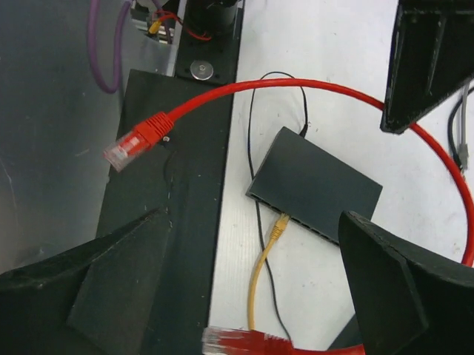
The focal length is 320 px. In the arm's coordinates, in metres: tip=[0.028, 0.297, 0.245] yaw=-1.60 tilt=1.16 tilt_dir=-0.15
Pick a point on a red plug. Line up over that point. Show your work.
Red plug: at (149, 132)
Going straight down, the gripper lands at: (202, 245)
Gap right in the image ≈ -0.051 m
Gap up in the image ≈ 0.047 m
Image right, in the arm's axes = (cos(yaw), sin(yaw)) = (cos(-1.60), sin(-1.60)) = (-0.029, -1.000)
Image up, in the arm's axes = (-sin(yaw), cos(yaw)) = (1.000, -0.029)
Move = gap right * image right + gap up * image up = -0.051 * (-0.029, -1.000) + 0.047 * (1.000, -0.029) = (0.048, 0.050) m
New position = tip + move = (0.028, 0.297) + (0.048, 0.050) = (0.076, 0.347) m
Distance to move = sqrt(0.048^2 + 0.050^2) = 0.069 m
Already lined up (within 0.02 m)? 0.069 >= 0.02, so no
